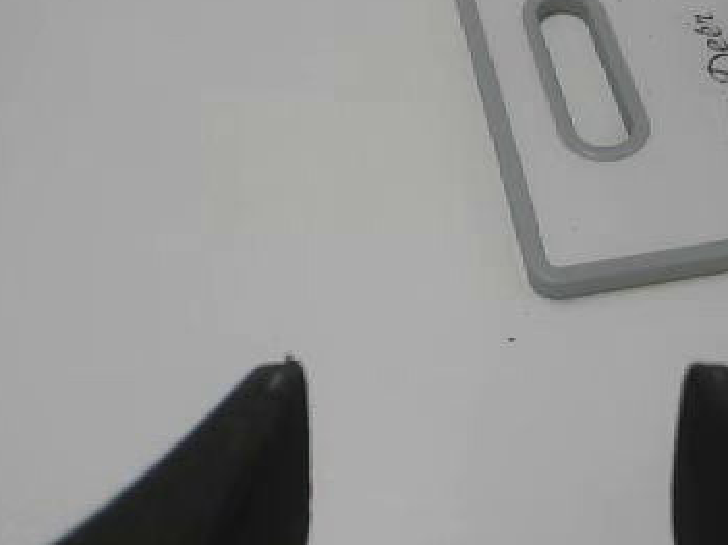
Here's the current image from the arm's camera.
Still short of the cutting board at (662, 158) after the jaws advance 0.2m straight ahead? Yes
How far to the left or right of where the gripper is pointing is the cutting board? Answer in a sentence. Centering the tool tip on the cutting board calls for a sideways translation of 0.077m right.
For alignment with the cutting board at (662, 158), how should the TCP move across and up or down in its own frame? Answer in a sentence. The in-plane displacement from the gripper axis to the cutting board at (662, 158) amounts to 0.077m right and 0.074m down.
